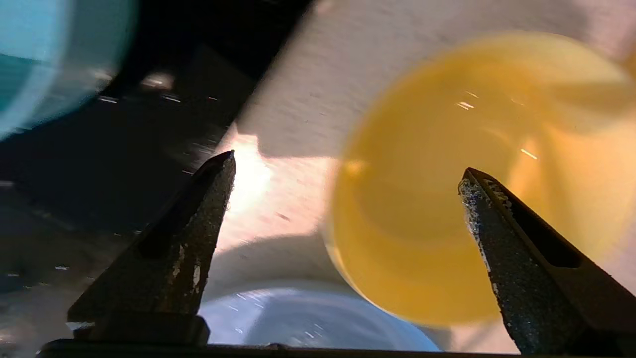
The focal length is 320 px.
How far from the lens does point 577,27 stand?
0.147 metres

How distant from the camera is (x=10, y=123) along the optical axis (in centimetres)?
8.9

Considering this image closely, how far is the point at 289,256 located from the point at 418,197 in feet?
0.250

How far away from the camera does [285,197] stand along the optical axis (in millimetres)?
166

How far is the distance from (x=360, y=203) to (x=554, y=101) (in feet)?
0.307

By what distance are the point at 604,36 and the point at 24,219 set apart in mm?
288

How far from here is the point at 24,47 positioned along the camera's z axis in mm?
121

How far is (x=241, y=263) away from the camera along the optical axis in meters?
0.177

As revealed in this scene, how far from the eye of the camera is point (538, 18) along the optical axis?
14.4 centimetres

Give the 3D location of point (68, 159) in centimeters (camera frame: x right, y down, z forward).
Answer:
(-11.4, -1.0, 14.5)

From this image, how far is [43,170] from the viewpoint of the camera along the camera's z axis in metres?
0.146

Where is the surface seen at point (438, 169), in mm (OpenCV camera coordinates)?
(59, -7, 161)

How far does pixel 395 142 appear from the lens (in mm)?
155

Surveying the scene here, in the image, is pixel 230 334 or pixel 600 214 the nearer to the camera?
pixel 600 214

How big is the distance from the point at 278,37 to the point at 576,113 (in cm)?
12.7

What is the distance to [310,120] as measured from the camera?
0.501 feet

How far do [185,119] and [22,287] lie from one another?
130 mm

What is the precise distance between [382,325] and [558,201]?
0.381ft

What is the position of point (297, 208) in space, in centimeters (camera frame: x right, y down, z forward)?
(-1.1, 1.3, 16.8)

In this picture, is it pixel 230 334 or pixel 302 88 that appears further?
pixel 230 334
